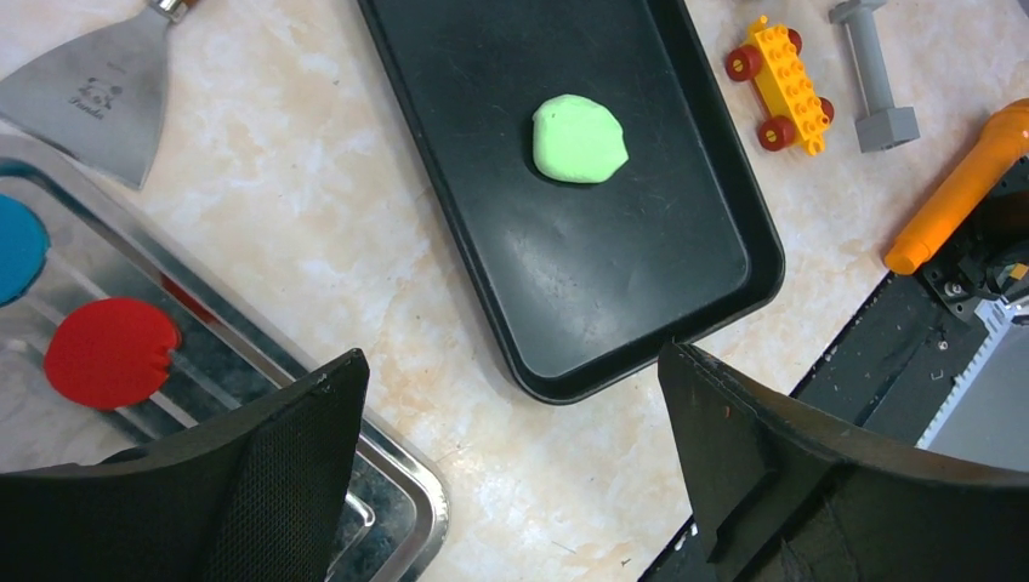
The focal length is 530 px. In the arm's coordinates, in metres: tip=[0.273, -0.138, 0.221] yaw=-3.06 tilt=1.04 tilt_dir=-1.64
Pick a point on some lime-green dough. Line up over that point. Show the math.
Lime-green dough: at (580, 154)
Going straight down, the gripper lands at: (442, 365)
Error right in the image ≈ 0.089 m
Error up in the image ≈ 0.147 m
Image right, in the arm's axes = (cos(yaw), sin(yaw)) = (cos(-3.06), sin(-3.06)) = (-0.997, -0.082)
Image up, in the arm's axes = (-sin(yaw), cos(yaw)) = (0.082, -0.997)
Move = error right × image right + error up × image up = 0.089 × (-0.997, -0.082) + 0.147 × (0.082, -0.997) = (-0.077, -0.154) m
New position = tip + move = (0.273, -0.138) + (-0.077, -0.154) = (0.196, -0.292) m
Length of the move = √((-0.077)² + (-0.154)²) = 0.172 m
Lined up before the move (within 0.02 m)? 0.172 ≥ 0.02, so no
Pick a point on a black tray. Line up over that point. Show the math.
Black tray: at (619, 266)
Going straight down, the gripper lands at: (442, 365)
Error right in the image ≈ 0.130 m
Error up in the image ≈ 0.075 m
Image right, in the arm's axes = (cos(yaw), sin(yaw)) = (cos(-3.06), sin(-3.06)) = (-0.997, -0.082)
Image up, in the arm's axes = (-sin(yaw), cos(yaw)) = (0.082, -0.997)
Move = error right × image right + error up × image up = 0.130 × (-0.997, -0.082) + 0.075 × (0.082, -0.997) = (-0.123, -0.085) m
New position = tip + move = (0.273, -0.138) + (-0.123, -0.085) = (0.150, -0.223) m
Length of the move = √((-0.123)² + (-0.085)²) = 0.150 m
Lined up before the move (within 0.02 m)? 0.150 ≥ 0.02, so no
